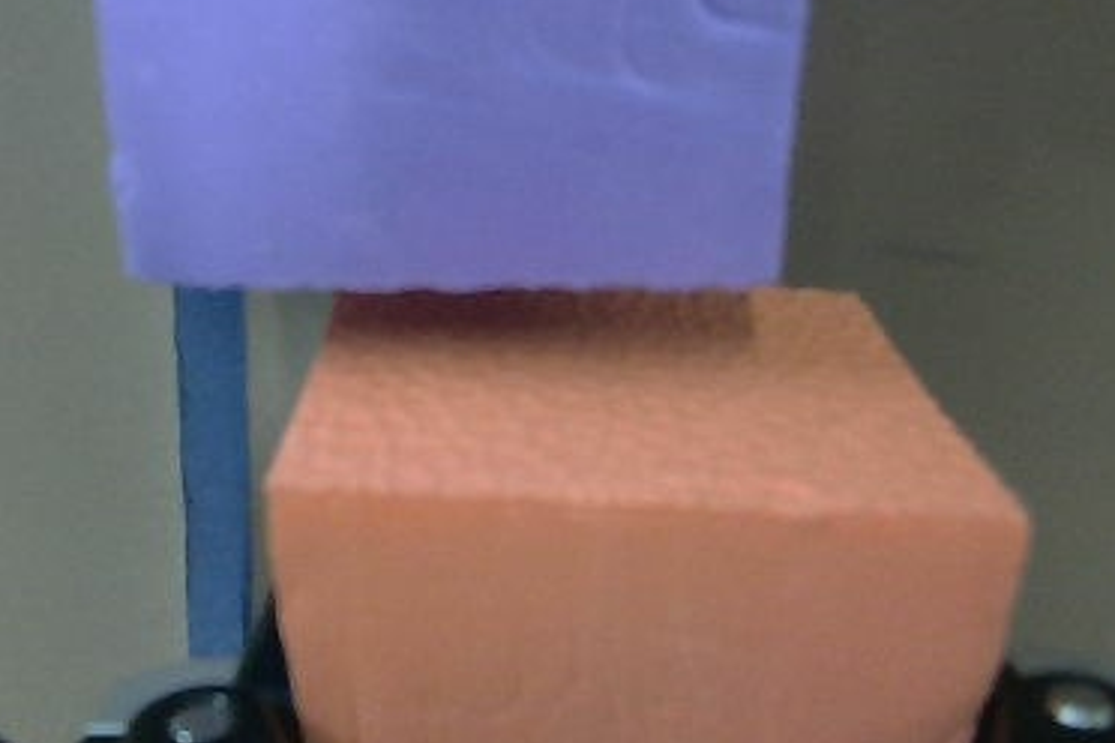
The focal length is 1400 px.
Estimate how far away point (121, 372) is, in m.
0.199
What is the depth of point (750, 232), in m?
0.120
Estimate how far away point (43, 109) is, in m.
0.186
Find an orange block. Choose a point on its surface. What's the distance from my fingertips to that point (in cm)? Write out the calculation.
Where the fingertips would meet: at (602, 574), depth ~ 15.9 cm
Orange block: at (645, 570), depth ~ 10.4 cm
Ahead = object depth - fingertip depth = 10.4 - 15.9 = -5.5 cm
Right of the fingertips ~ -0.1 cm
Down from the fingertips ~ -1.4 cm
Total distance = sqrt(ahead**2 + right**2 + down**2) = sqrt((-5.5)**2 + (-0.1)**2 + (-1.4)**2) = 5.7 cm
